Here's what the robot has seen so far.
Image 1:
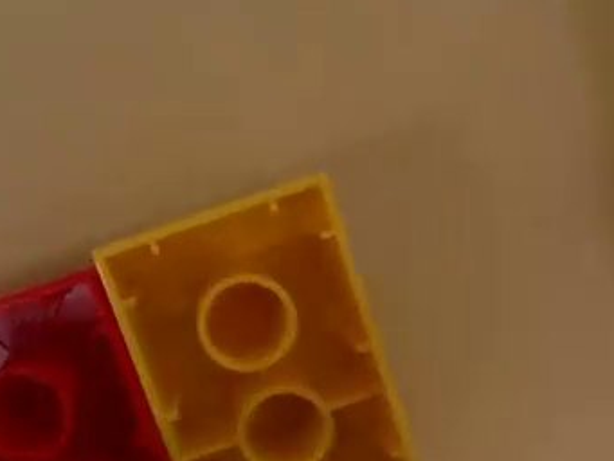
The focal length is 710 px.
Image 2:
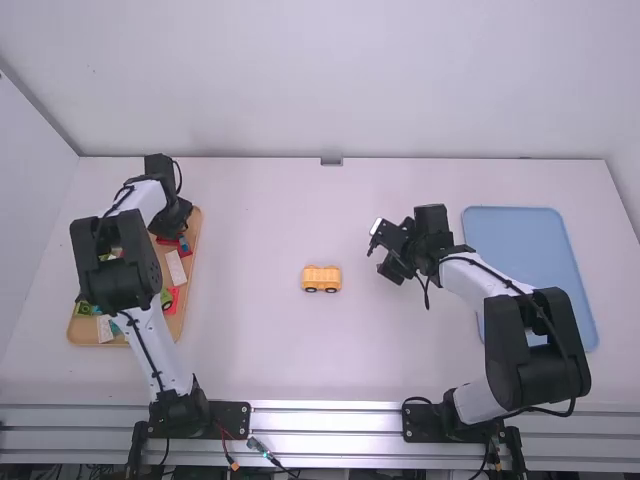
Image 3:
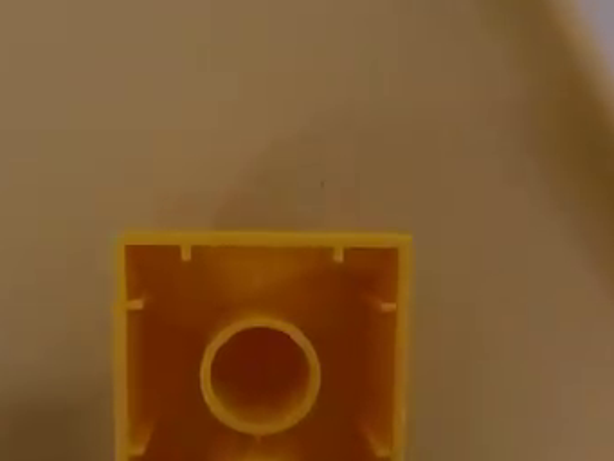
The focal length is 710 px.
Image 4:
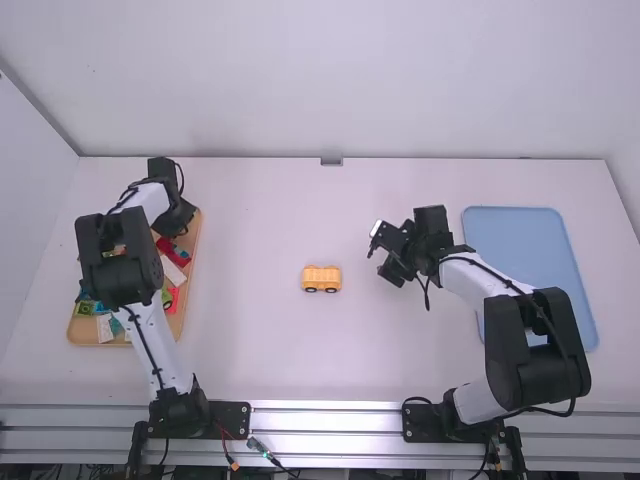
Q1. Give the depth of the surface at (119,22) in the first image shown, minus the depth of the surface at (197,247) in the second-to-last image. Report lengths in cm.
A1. 3.3cm.

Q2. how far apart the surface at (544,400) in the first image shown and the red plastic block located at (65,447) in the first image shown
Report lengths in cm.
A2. ~8.2cm.

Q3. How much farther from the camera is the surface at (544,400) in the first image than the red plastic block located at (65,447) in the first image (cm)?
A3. ~3.3cm.

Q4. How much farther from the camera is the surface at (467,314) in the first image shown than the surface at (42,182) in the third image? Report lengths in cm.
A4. 2.6cm.

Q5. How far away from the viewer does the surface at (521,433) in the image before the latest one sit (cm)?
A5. ~10.4cm.

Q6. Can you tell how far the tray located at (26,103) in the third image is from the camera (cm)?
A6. ~9.6cm.

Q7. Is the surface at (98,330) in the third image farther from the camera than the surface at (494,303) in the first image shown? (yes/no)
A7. No.

